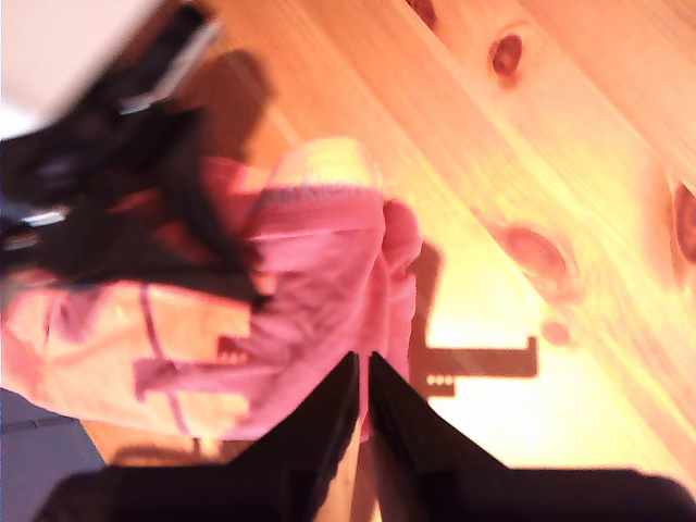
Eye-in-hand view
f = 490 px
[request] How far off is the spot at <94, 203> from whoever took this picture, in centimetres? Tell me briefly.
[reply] The distance from the camera to the spot at <94, 203> is 15 cm.
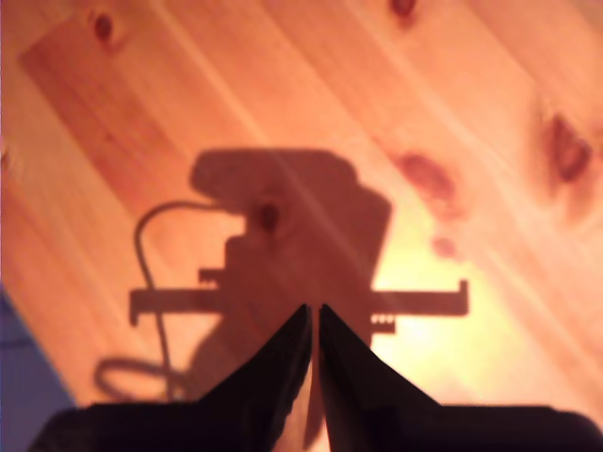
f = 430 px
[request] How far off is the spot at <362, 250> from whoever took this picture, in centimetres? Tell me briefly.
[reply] The distance from the camera to the spot at <362, 250> is 25 cm.
